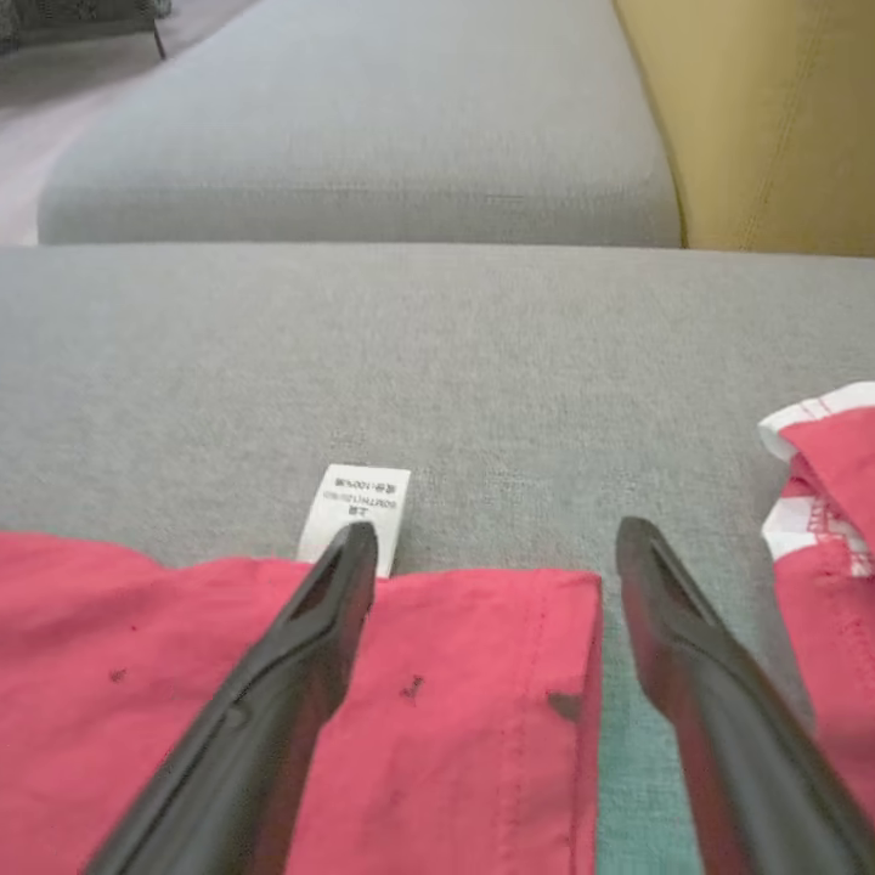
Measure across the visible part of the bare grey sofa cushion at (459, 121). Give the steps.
True span ≈ 51.0 cm
Edges: (99, 120), (655, 123)
Apparent span = √((655 − 99)² + (123 − 120)²) = 556 px
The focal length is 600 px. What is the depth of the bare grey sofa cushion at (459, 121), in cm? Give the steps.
Distance = focal length × true span ÷ apparent span = 600 × 51.0 ÷ 556 = 55.0 cm
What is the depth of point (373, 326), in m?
0.262
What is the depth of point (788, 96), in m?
0.381
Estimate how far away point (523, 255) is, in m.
0.320
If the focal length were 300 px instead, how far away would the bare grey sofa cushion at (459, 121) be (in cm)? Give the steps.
Distance = focal length × true span ÷ apparent span = 300 × 51.0 ÷ 556 = 27.5 cm
